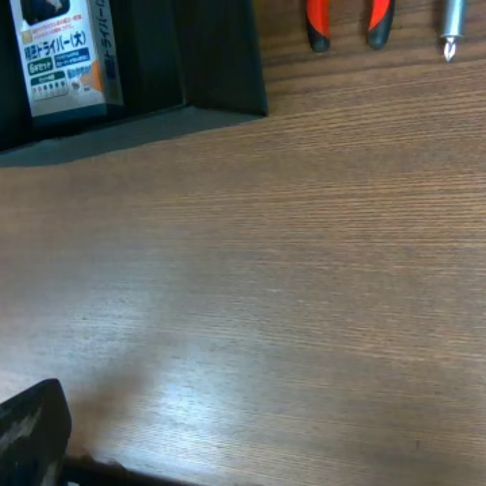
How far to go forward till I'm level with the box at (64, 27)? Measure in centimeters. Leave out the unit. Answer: 27.0
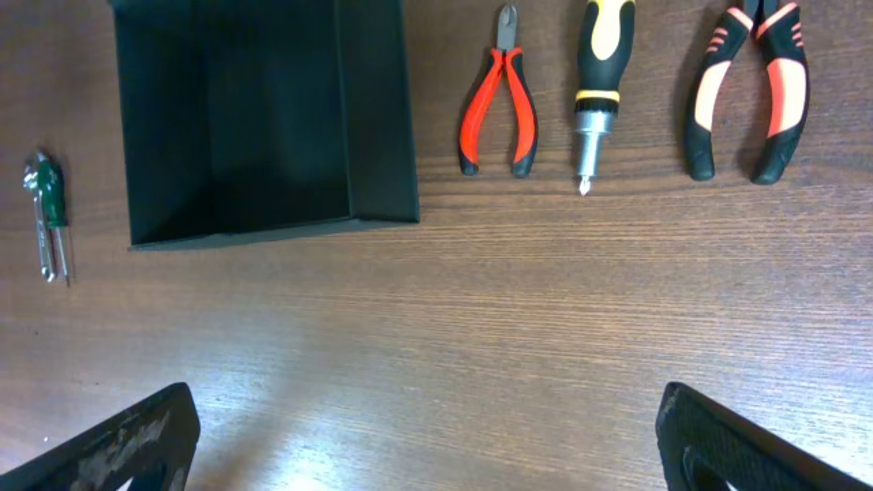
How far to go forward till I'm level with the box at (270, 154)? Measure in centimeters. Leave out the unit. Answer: 29.7
